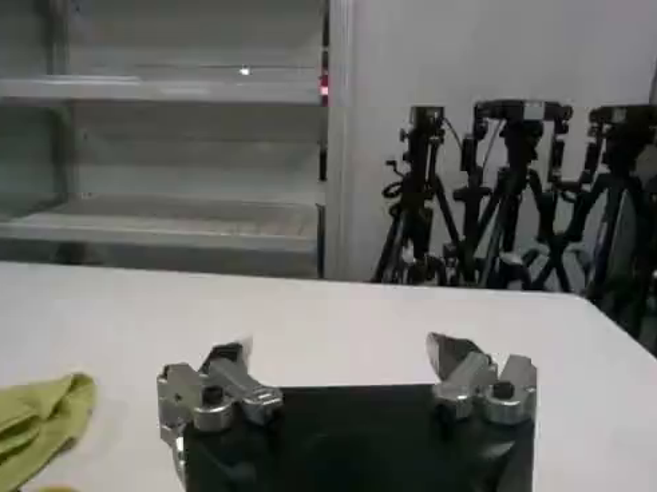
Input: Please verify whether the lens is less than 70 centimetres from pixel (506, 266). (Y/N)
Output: N
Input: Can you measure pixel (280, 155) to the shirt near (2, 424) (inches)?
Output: 47.5 inches
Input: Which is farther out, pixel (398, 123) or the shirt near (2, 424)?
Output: pixel (398, 123)
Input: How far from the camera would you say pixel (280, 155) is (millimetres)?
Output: 1456 millimetres
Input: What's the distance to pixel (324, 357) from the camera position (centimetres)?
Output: 45.4 centimetres
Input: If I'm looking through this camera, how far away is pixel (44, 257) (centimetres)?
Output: 146.1 centimetres
